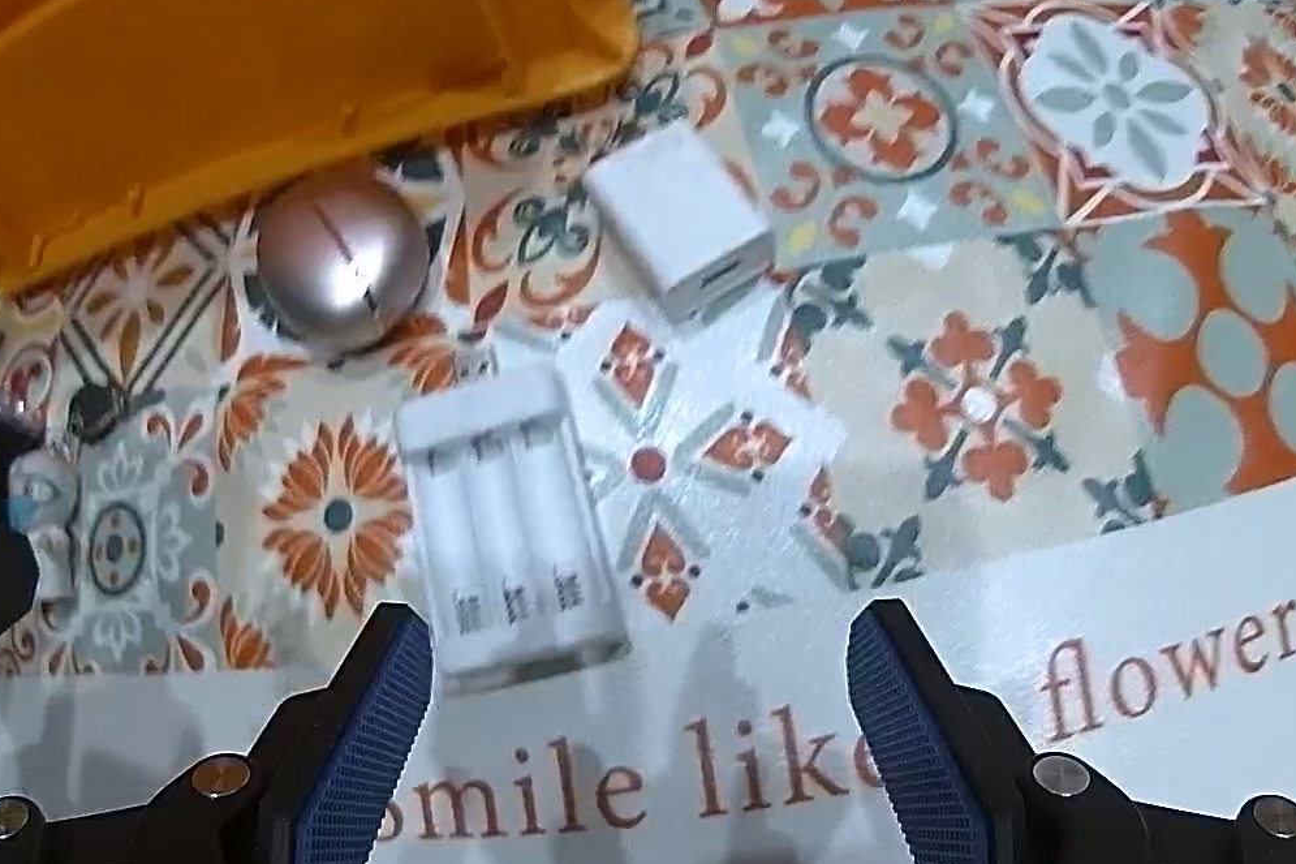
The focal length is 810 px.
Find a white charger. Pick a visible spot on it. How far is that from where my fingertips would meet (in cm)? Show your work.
Where the fingertips would meet: pixel (645, 634), depth ~ 12.9 cm
White charger: pixel (674, 206), depth ~ 21.3 cm
Ahead = object depth - fingertip depth = 21.3 - 12.9 = 8.4 cm
Right of the fingertips ~ 0.9 cm
Down from the fingertips ~ -9.2 cm
Total distance = sqrt(ahead**2 + right**2 + down**2) = sqrt(8.4**2 + 0.9**2 + (-9.2)**2) = 12.5 cm
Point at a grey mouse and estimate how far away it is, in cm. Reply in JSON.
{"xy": [340, 241], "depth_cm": 21.8}
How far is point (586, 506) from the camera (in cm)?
20.6
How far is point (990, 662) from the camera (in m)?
0.185
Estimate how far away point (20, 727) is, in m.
0.213
